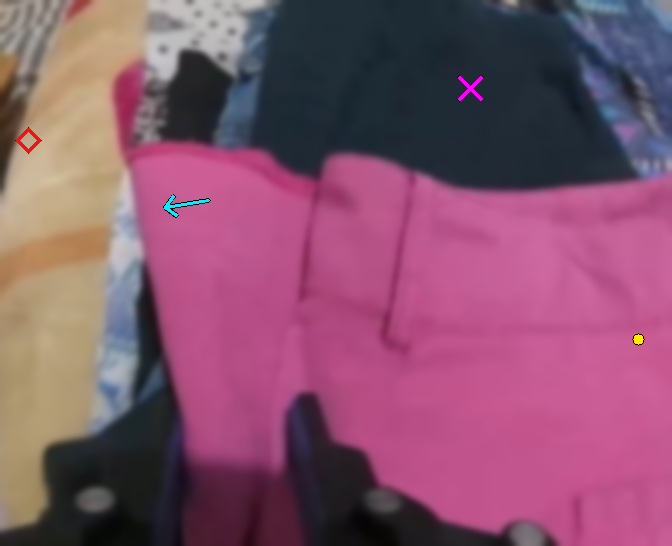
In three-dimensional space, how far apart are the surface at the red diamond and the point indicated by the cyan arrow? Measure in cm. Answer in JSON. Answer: {"estimate_cm": 22.2}
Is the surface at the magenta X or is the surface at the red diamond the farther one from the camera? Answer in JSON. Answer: {"estimate": "surface at the red diamond"}
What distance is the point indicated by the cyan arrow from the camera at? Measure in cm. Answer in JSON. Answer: {"estimate_cm": 11.9}
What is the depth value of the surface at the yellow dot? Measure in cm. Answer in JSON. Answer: {"estimate_cm": 14.8}
